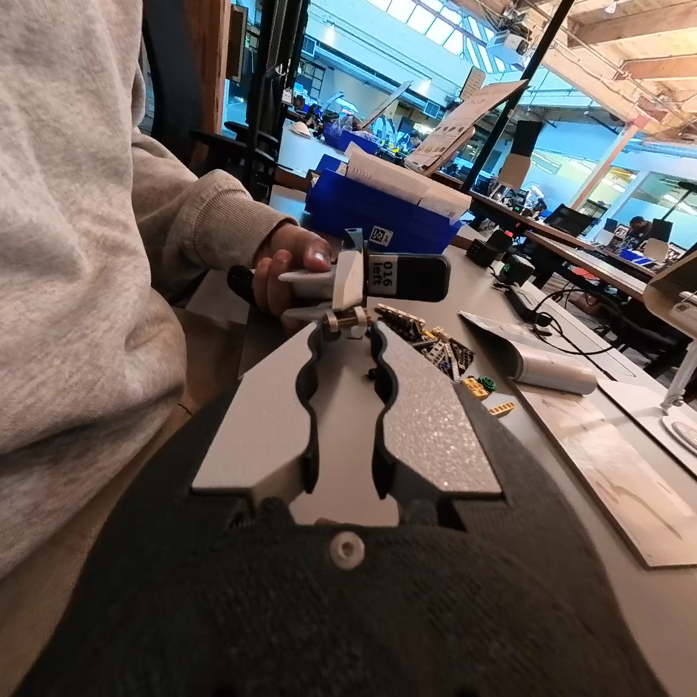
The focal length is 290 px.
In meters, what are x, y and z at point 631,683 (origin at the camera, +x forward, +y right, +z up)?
(0.040, 0.038, -0.045)

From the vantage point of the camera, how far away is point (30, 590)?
11.5cm

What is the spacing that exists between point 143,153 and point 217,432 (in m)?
0.304

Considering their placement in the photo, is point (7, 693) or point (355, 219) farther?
point (355, 219)

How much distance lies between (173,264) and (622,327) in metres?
2.631

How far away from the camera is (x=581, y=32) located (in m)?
4.806

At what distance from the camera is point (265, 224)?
273 mm

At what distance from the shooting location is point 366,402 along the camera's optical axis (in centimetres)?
24.9

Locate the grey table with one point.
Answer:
(532, 443)

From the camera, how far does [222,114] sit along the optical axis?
1.592m

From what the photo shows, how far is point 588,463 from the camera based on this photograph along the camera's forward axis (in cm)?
28.4

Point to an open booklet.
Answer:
[543,362]

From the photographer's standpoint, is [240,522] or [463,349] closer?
[240,522]

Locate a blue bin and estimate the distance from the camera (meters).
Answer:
(377, 222), 0.548 meters

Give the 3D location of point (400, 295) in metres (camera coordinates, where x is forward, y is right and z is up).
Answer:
(0.299, 0.053, 0.054)

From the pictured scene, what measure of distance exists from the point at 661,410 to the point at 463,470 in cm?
59.6

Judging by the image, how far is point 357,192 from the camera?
50.9 cm

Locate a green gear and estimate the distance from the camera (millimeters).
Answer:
(486,383), 329 millimeters

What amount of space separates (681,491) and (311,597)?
0.459 metres

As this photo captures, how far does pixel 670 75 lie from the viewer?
14.473 ft

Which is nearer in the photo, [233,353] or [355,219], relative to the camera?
[233,353]
